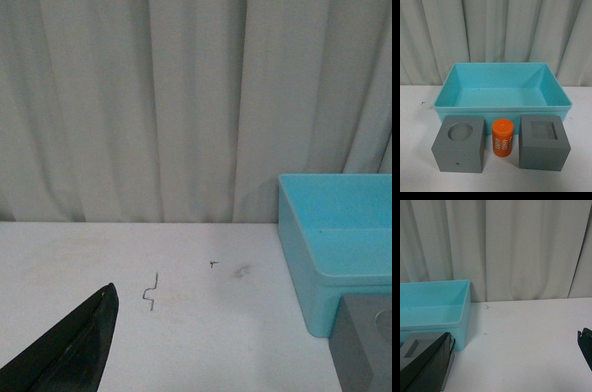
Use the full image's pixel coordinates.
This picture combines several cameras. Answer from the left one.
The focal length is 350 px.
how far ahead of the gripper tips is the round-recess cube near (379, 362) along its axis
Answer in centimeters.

10.6 centimeters.

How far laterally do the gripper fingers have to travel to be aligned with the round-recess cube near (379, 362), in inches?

Right by 4.7 inches.

